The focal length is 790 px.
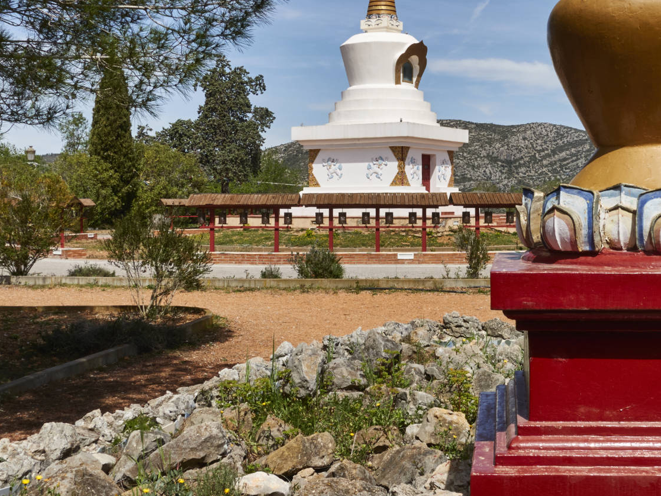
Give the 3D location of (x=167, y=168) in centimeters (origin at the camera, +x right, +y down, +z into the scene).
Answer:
(-843, -420, 4256)

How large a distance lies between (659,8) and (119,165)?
103 feet

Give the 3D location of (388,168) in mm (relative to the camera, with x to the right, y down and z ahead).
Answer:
(2050, -2777, 27588)

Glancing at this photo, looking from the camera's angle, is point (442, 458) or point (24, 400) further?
point (24, 400)

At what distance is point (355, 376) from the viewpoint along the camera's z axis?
6.09m

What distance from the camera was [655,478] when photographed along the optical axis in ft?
9.14

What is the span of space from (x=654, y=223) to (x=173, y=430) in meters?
3.48

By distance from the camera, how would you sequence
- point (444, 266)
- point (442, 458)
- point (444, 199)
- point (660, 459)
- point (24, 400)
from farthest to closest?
point (444, 199) > point (444, 266) > point (24, 400) > point (442, 458) > point (660, 459)

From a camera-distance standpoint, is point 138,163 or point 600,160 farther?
point 138,163

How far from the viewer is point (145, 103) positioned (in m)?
6.91

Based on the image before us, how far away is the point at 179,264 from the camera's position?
12.1m

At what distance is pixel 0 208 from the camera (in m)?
17.9

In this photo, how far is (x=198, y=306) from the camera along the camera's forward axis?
13.6m

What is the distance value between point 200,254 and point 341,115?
15.8 metres

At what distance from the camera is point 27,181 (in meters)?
29.9

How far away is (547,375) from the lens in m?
3.00

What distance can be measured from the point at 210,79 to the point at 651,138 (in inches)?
189

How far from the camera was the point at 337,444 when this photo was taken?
4.91m

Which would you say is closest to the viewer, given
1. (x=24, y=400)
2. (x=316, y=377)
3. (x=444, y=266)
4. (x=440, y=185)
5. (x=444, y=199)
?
(x=316, y=377)

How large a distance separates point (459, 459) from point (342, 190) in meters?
24.2

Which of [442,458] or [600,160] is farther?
[442,458]

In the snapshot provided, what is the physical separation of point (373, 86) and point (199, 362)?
70.1 ft

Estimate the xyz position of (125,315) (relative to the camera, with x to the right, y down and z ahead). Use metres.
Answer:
(-2.79, 0.93, 11.34)
